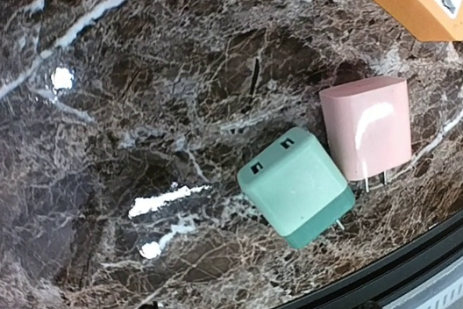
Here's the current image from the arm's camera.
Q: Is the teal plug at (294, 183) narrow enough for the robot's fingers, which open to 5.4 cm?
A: yes
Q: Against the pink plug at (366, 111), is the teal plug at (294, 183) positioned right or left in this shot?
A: left
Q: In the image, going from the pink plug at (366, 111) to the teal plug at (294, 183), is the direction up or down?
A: down
